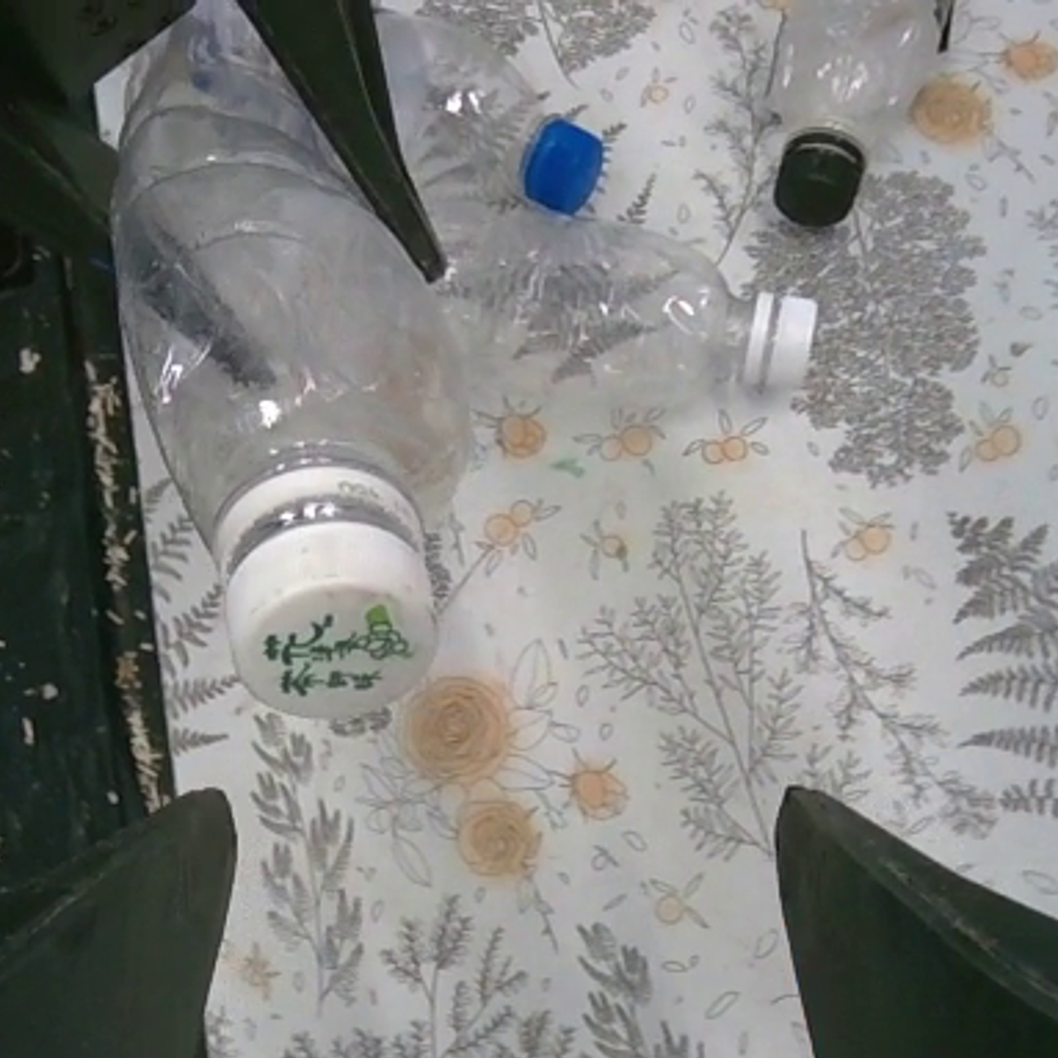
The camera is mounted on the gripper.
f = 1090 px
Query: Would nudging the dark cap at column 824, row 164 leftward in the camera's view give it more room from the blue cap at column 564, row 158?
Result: no
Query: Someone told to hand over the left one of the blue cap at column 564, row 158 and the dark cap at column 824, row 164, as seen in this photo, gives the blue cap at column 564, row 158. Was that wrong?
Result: no
